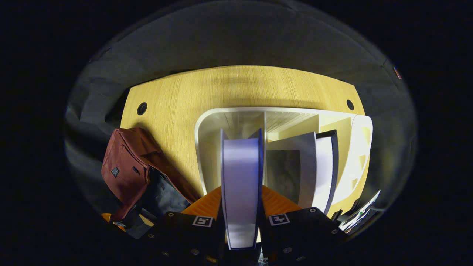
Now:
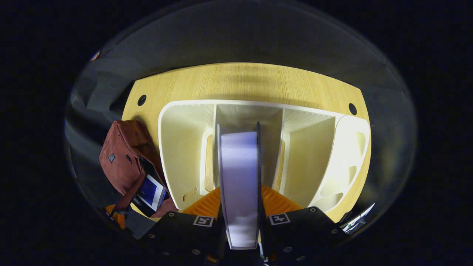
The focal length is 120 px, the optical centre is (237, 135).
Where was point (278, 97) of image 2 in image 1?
[288, 99]
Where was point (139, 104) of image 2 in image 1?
[139, 113]
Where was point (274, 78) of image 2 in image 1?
[282, 81]
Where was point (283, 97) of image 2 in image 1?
[293, 99]
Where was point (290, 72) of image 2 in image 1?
[294, 74]
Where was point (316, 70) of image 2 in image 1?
[317, 71]
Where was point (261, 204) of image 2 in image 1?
on the gripper
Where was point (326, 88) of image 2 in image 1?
[326, 87]
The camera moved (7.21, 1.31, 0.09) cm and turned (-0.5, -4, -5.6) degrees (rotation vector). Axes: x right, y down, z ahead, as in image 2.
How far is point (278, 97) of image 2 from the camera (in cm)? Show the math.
In image 1: (288, 99)
Lens distortion: too large to triangulate
Depth by eye ~ 31.6 cm
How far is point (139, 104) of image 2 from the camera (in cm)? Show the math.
In image 1: (139, 113)
Lens distortion: too large to triangulate
Depth by eye ~ 35.4 cm
